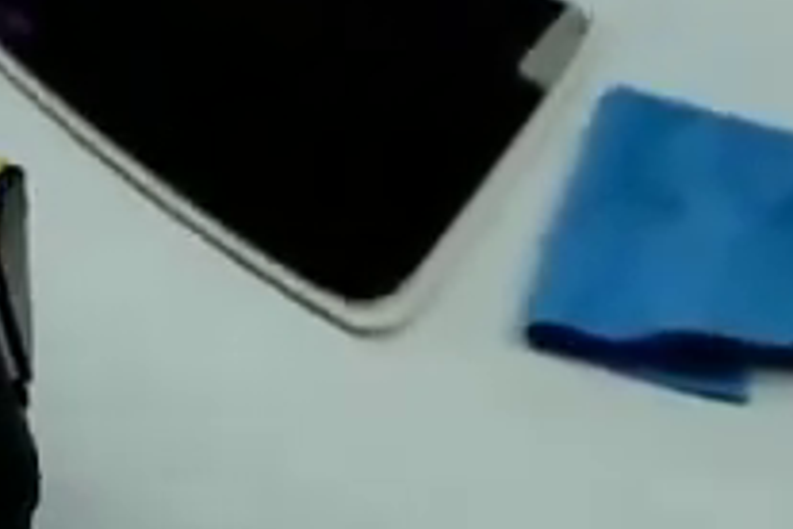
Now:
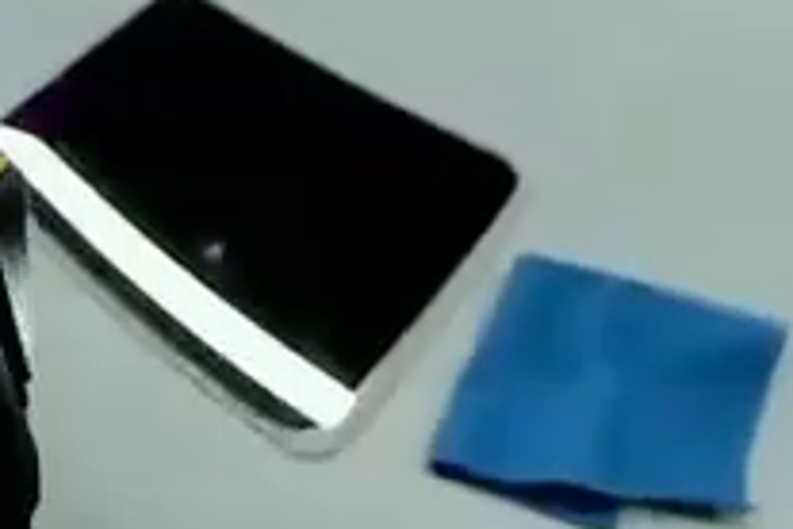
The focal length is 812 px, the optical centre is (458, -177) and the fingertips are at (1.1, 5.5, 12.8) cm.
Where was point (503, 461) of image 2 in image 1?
[611, 316]
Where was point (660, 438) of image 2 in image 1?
[780, 283]
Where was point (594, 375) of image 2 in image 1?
[702, 214]
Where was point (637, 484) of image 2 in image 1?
[772, 329]
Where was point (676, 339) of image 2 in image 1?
[779, 175]
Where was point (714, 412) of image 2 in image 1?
out of view
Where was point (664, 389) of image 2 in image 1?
[775, 229]
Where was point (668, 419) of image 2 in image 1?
[784, 263]
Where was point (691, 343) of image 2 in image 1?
out of view
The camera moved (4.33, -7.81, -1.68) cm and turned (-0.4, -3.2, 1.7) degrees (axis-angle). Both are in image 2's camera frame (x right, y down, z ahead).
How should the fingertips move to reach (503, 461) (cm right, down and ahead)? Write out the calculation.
Match in image 1: (611, 316)
Lens distortion: too large to triangulate
Estimated depth ≈ 20.7 cm
Right of the camera ≈ 1.5 cm
Down from the camera ≈ 21.1 cm
Offset = (right, down, depth) - fingertips = (1.5, 21.1, 20.7) - (1.1, 5.5, 12.8) = (0.4, 15.6, 7.9) cm
Would closing now pinch that exact spot? no
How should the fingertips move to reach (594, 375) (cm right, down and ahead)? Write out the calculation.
Match in image 1: (702, 214)
Lens distortion: too large to triangulate
Estimated depth ≈ 23.5 cm
Right of the camera ≈ 4.8 cm
Down from the camera ≈ 19.4 cm
Offset = (right, down, depth) - fingertips = (4.8, 19.4, 23.5) - (1.1, 5.5, 12.8) = (3.7, 13.9, 10.7) cm
Would closing now pinch that exact spot? no
